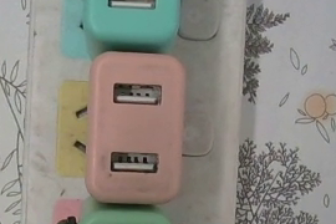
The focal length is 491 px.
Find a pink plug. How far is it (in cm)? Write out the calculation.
Location: (136, 129)
Endpoints: (132, 202), (138, 52)
Span in the image = √((138 − 132)² + (202 − 52)²) = 150 px
Physical span ≈ 3.9 cm
Distance = focal length × physical span / span in the image = 491 × 3.9 / 150 = 12.8 cm
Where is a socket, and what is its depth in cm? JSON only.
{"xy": [214, 61], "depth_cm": 17.5}
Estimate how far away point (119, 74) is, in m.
0.127
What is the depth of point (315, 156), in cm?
21.1
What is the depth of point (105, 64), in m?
0.127
